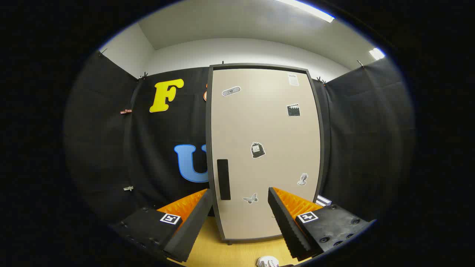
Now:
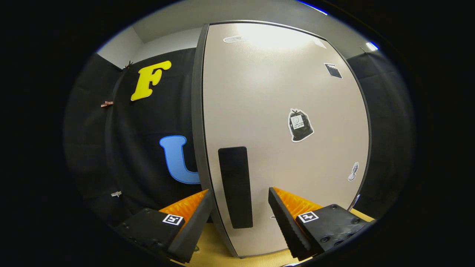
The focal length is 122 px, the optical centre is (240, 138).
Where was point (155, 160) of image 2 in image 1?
[169, 162]
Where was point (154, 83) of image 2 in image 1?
[170, 99]
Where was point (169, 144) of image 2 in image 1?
[182, 150]
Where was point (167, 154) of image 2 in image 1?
[179, 159]
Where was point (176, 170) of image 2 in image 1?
[186, 171]
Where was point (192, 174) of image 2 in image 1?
[199, 175]
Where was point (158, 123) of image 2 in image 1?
[173, 133]
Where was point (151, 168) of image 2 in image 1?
[165, 168]
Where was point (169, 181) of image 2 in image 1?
[180, 180]
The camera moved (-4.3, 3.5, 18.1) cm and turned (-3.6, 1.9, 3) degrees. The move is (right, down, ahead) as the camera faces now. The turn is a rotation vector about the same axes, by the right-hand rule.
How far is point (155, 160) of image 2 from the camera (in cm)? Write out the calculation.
Same point in image 1: (169, 162)
Lens distortion: too large to triangulate
Depth ≈ 52.1 cm
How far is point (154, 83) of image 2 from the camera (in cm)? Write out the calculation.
Same point in image 1: (170, 99)
Lens distortion: too large to triangulate
Depth ≈ 50.7 cm
